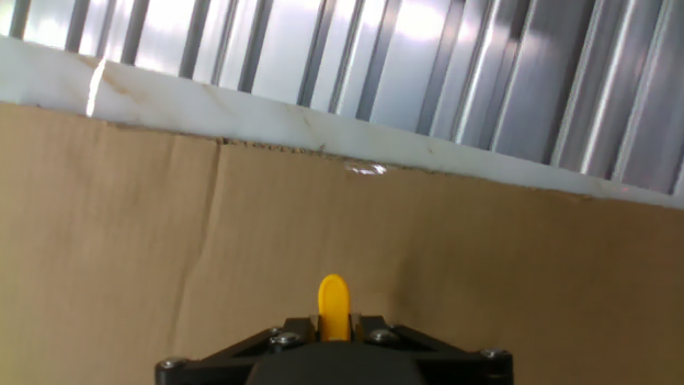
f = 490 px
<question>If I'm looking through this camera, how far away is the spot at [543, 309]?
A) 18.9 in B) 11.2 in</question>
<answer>B) 11.2 in</answer>
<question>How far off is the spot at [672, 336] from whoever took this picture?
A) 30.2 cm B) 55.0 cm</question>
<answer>A) 30.2 cm</answer>
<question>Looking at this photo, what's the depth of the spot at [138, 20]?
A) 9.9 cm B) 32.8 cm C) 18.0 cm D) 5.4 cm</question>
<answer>B) 32.8 cm</answer>
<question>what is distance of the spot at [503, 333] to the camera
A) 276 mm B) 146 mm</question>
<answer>A) 276 mm</answer>
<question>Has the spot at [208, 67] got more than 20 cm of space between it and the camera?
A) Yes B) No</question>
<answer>A) Yes</answer>
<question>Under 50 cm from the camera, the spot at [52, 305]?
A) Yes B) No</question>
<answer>A) Yes</answer>
